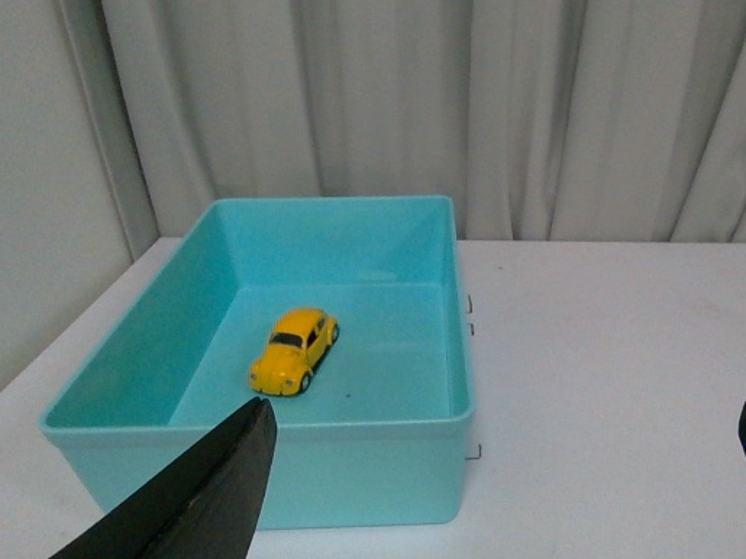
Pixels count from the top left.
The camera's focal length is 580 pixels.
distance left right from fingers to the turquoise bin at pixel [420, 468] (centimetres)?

Probably 2.4 centimetres left.

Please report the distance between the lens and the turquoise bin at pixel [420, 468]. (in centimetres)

That's 33.3 centimetres.

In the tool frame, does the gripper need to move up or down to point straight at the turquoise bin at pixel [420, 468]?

Go down.

